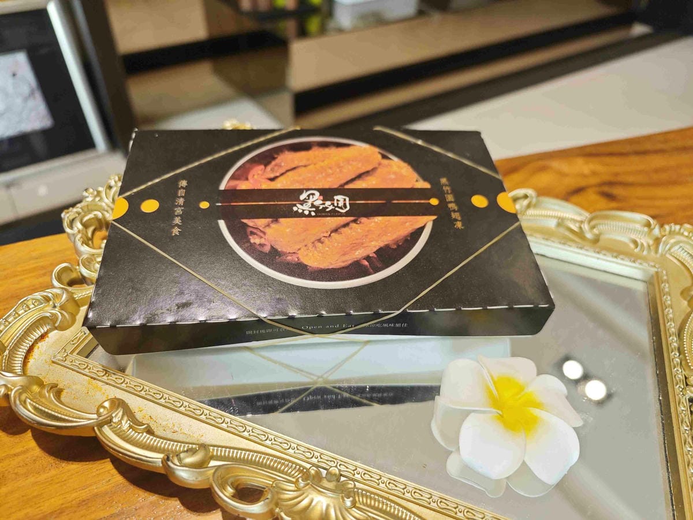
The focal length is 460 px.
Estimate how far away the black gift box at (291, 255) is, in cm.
27.1
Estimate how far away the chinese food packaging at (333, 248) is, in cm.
27.1
